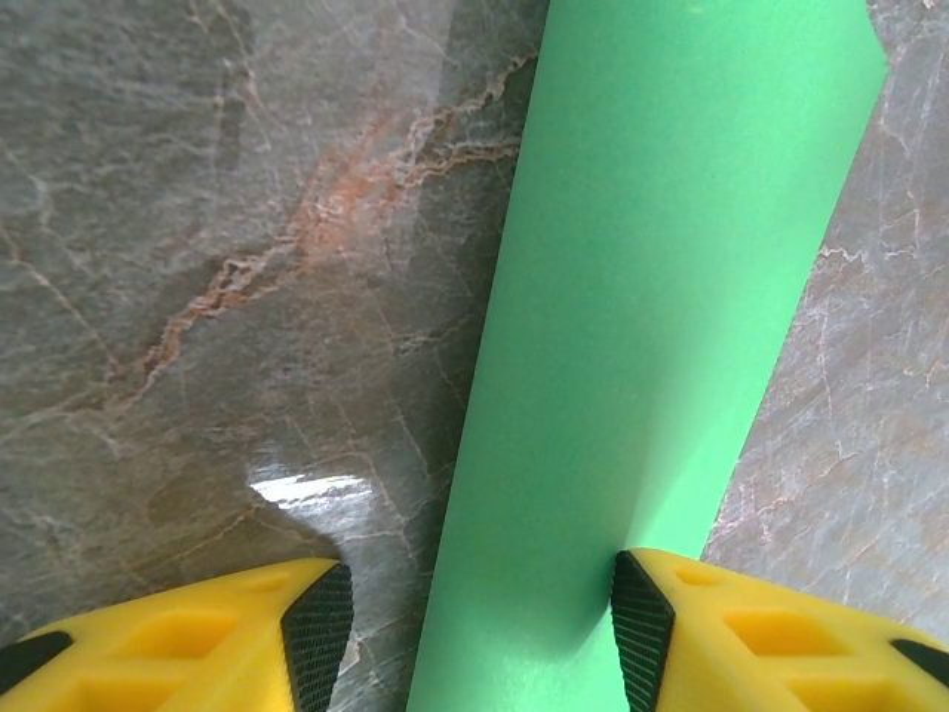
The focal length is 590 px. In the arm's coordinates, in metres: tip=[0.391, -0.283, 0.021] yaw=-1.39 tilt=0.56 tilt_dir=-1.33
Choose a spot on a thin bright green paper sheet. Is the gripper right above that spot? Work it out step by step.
Thin bright green paper sheet: pixel (693, 132)
Going straight down, the gripper lands at: (474, 573)
Error right in the picture ≈ 0.026 m
Error up in the picture ≈ 0.065 m
Picture right, in the arm's axes = (cos(yaw), sin(yaw)) = (cos(-1.39), sin(-1.39)) = (0.180, -0.984)
Picture up, in the arm's axes = (-sin(yaw), cos(yaw)) = (0.984, 0.180)
Move = error right * picture right + error up * picture up = 0.026 * (0.180, -0.984) + 0.065 * (0.984, 0.180) = (0.069, -0.014) m
Target = tip + move = (0.391, -0.283) + (0.069, -0.014) = (0.460, -0.297) m
Length of the move = sqrt(0.069^2 + (-0.014)^2) = 0.070 m
Lined up (within 0.02 m)? 0.070 >= 0.02, so no
